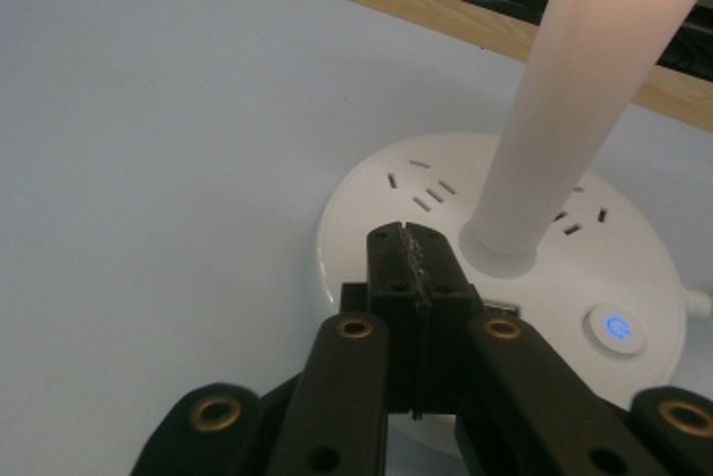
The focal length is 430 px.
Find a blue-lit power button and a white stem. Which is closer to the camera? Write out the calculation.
Blue-lit power button: at (616, 328), depth ≈ 11.9 cm
White stem: at (565, 119), depth ≈ 8.8 cm
Comparison: 8.8 < 11.9
Closer: white stem
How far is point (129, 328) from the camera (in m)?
0.14
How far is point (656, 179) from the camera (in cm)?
20.3
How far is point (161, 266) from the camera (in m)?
0.16
